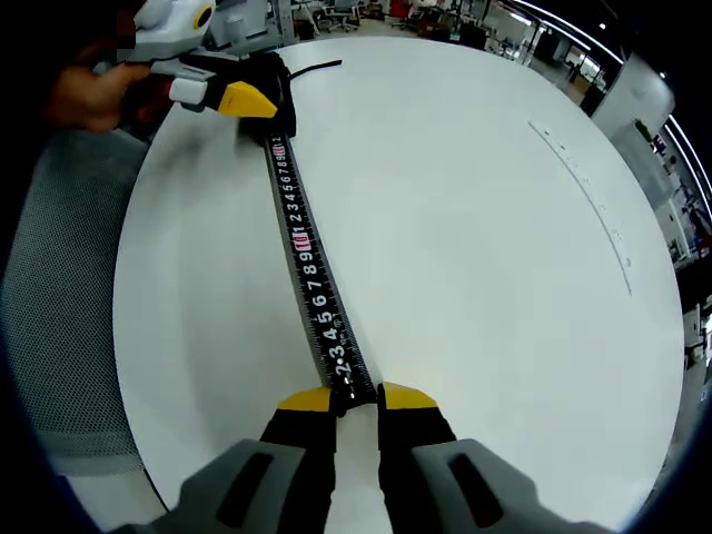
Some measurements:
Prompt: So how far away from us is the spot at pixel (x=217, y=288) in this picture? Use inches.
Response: ~5.6 in

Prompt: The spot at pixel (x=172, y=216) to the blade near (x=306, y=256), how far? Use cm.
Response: ~15.3 cm

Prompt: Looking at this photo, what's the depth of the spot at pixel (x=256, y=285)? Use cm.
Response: ~14.5 cm

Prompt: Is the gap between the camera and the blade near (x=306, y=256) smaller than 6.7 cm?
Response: No

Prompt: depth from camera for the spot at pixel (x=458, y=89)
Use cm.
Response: ~25.1 cm

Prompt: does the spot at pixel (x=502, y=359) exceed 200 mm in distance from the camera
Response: No

